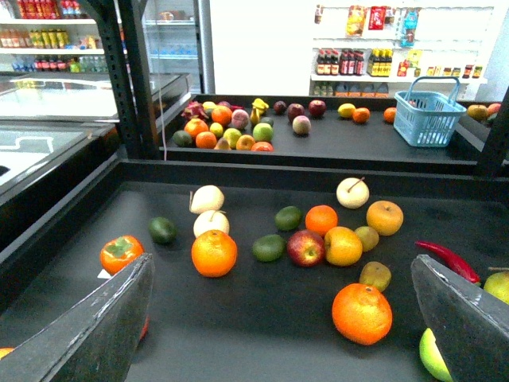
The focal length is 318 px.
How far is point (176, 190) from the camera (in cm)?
99.8
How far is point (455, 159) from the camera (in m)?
1.256
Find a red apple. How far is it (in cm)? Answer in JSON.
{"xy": [305, 247], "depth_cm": 66.5}
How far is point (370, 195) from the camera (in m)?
0.982
